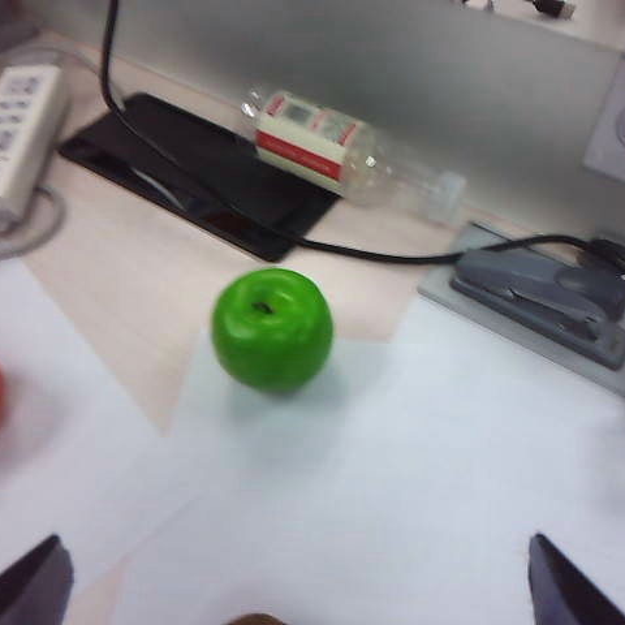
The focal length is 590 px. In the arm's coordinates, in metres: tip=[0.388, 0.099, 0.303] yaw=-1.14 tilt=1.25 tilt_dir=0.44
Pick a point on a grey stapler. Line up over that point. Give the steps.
Grey stapler: pixel (541, 297)
Where the gripper would land: below the image
Gap right in the image ≈ 0.135 m
Gap up in the image ≈ 0.248 m
Image right, in the arm's axes = (cos(yaw), sin(yaw)) = (cos(-1.14), sin(-1.14)) = (0.418, -0.909)
Image up, in the arm's axes = (-sin(yaw), cos(yaw)) = (0.909, 0.418)
Move = gap right × image right + gap up × image up = 0.135 × (0.418, -0.909) + 0.248 × (0.909, 0.418) = (0.282, -0.019) m
Target = tip + move = (0.388, 0.099) + (0.282, -0.019) = (0.670, 0.080) m
Length of the move = √(0.282² + (-0.019)²) = 0.283 m
Lined up already (within 0.02 m)? 0.283 ≥ 0.02, so no
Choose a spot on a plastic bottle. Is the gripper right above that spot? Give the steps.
Plastic bottle: pixel (345, 149)
Where the gripper would land: below the image
Gap right in the image ≈ -0.007 m
Gap up in the image ≈ 0.377 m
Image right, in the arm's axes = (cos(yaw), sin(yaw)) = (cos(-1.14), sin(-1.14)) = (0.418, -0.909)
Image up, in the arm's axes = (-sin(yaw), cos(yaw)) = (0.909, 0.418)
Move = gap right × image right + gap up × image up = -0.007 × (0.418, -0.909) + 0.377 × (0.909, 0.418) = (0.340, 0.164) m
Target = tip + move = (0.388, 0.099) + (0.340, 0.164) = (0.728, 0.263) m
Length of the move = √(0.340² + 0.164²) = 0.377 m
Lined up (within 0.02 m)? 0.377 ≥ 0.02, so no
